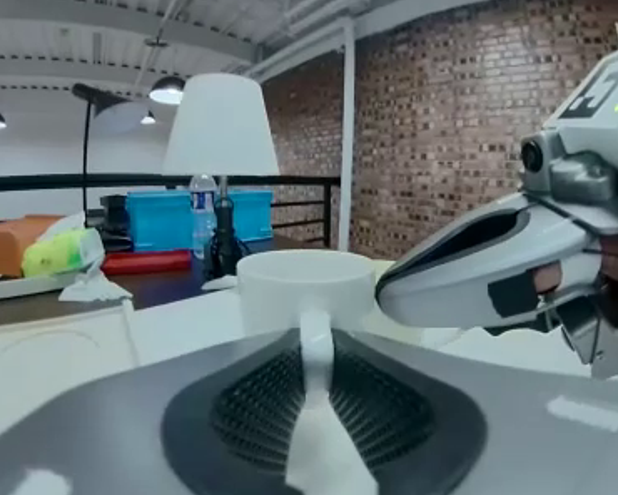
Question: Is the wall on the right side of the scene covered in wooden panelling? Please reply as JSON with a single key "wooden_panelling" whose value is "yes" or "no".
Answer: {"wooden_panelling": "no"}

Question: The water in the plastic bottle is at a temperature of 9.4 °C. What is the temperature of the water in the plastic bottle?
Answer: 9.4 °C

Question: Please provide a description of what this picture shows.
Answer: A wrist or gripper camera views a white mug held by its handle between dark ribbed gripper fingers, with another gripper to the right and a lamp, blue bins, a water bottle and a brick wall in the background.

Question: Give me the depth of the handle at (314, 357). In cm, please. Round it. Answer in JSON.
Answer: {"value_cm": 10}

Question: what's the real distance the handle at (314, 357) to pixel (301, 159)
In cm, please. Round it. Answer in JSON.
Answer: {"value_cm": 290}

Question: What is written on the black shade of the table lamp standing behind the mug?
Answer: The lampshade is white, with no visible writing.

